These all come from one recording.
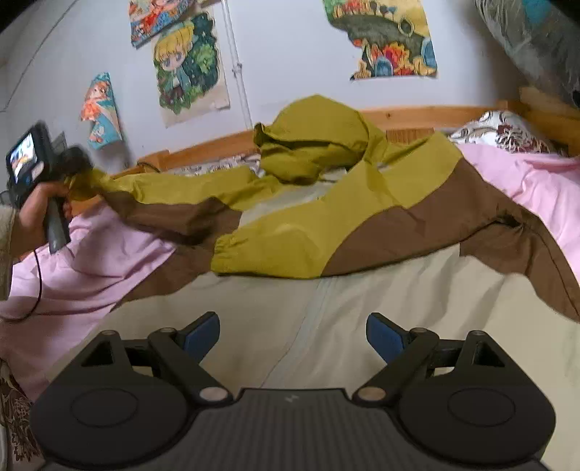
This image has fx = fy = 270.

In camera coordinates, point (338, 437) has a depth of 43 millimeters.
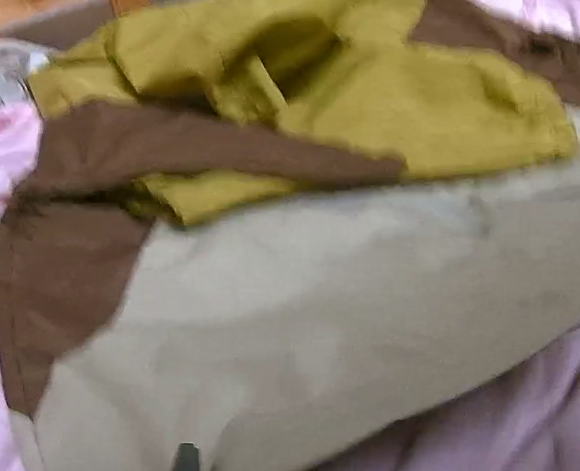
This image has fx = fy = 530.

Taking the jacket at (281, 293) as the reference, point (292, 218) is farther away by 63 millimeters.
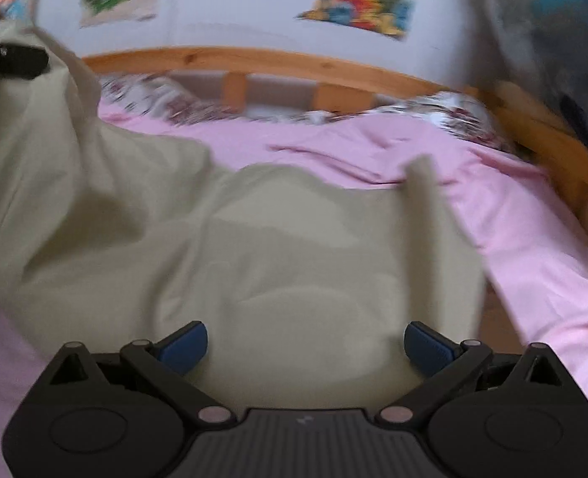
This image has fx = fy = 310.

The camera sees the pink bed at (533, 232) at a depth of 288 millimeters.
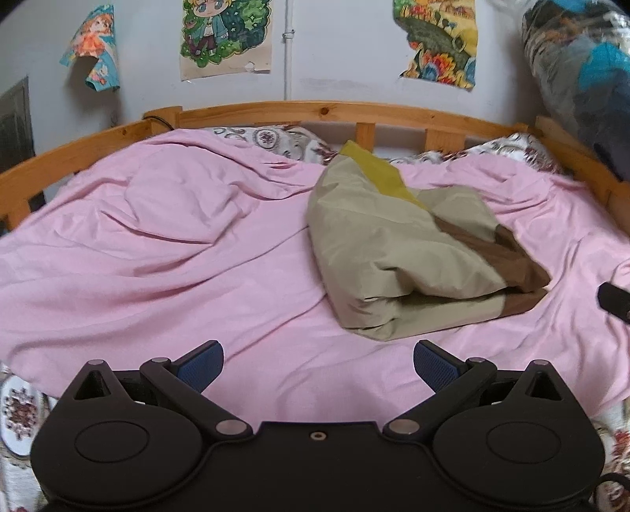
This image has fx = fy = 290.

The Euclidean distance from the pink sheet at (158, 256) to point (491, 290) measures 370 millimeters.
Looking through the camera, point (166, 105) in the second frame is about 424 millimeters away.
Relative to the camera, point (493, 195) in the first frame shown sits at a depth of 279 millimeters.
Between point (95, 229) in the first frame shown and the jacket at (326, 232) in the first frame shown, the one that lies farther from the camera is point (95, 229) in the first frame shown.
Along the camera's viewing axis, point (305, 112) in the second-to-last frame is 583 millimeters out.
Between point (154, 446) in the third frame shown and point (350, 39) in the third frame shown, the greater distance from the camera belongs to point (350, 39) in the third frame shown.
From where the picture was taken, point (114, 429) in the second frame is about 196 millimeters away.
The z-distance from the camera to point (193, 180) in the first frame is 567 millimeters.
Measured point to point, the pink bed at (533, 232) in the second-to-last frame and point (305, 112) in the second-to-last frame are 462 millimeters apart.
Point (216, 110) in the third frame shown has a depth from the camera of 580 millimeters.
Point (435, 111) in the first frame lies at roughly 500 millimeters from the camera.
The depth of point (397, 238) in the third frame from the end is 320 millimeters.
